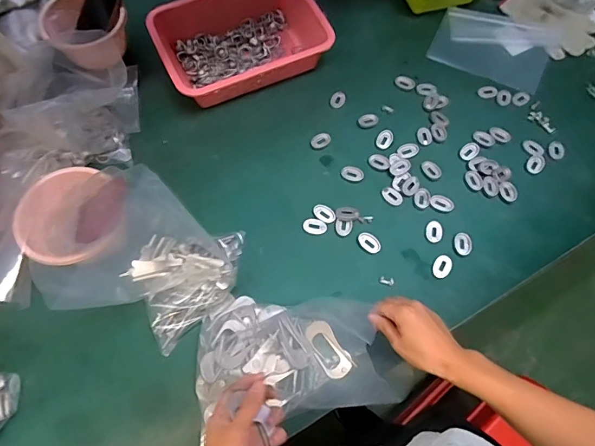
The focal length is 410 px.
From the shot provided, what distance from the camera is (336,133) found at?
2.478 ft

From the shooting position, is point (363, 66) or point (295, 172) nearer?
point (295, 172)

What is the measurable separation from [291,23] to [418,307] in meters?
0.66

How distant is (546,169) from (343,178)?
0.38m

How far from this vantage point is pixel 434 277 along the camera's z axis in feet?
2.11

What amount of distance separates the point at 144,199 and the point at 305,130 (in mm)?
362

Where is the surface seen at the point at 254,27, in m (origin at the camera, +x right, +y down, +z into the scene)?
(-0.088, -0.405, 0.845)

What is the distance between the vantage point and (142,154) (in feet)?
2.39

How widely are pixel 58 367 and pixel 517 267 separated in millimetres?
708

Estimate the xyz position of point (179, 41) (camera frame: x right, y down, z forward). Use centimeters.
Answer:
(-23.3, -35.8, 80.8)

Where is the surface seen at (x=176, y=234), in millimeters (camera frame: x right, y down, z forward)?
(-181, 17, 615)

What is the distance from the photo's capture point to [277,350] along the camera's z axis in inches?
22.60

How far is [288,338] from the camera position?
58.5cm

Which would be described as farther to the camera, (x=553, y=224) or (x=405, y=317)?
(x=553, y=224)

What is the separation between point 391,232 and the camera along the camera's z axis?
0.67 m

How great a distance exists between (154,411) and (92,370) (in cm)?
11.1

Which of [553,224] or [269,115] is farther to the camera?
[269,115]

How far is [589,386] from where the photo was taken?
128.7cm

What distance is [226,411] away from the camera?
1.314 feet

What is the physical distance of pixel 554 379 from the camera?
129.1 centimetres

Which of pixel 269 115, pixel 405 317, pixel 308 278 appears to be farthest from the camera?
pixel 269 115

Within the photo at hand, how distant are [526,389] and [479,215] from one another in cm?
34.6

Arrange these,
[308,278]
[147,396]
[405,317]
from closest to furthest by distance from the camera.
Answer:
[405,317], [147,396], [308,278]
